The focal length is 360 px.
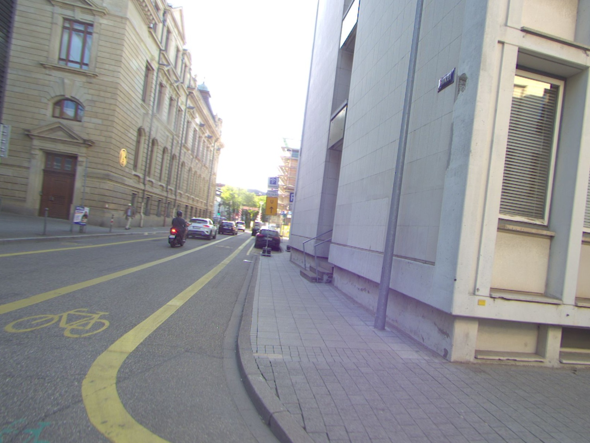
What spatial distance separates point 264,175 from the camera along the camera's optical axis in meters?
18.4

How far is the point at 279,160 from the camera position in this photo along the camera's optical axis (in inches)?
3144

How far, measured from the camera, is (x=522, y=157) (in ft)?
15.5

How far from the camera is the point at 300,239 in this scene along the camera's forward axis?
14.6 m

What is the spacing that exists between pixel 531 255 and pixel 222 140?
64.9m

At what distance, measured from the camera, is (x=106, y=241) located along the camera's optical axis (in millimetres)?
16836

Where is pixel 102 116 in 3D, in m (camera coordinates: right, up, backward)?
(-12.22, 6.39, -24.22)

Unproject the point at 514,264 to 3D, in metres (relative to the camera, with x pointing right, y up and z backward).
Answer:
(2.91, -0.55, -4.62)

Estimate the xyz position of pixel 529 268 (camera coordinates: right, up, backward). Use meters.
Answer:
(3.15, -0.61, -4.67)

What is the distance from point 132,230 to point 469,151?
80.5ft

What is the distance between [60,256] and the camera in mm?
10397

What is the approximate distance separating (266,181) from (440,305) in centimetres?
1460

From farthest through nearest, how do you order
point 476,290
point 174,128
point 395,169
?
point 174,128 → point 395,169 → point 476,290

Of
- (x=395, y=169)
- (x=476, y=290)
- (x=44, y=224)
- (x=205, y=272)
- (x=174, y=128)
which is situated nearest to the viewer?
(x=476, y=290)

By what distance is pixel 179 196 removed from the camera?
145 feet

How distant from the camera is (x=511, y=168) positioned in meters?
4.71

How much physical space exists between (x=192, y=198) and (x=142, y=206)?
68.5 ft

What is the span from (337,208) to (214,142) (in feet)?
187

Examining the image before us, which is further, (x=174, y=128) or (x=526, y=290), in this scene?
(x=174, y=128)

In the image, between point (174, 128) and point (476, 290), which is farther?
point (174, 128)

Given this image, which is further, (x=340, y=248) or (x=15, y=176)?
(x=15, y=176)

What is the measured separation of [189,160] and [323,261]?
3899 cm

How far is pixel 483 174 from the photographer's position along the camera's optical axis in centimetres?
428
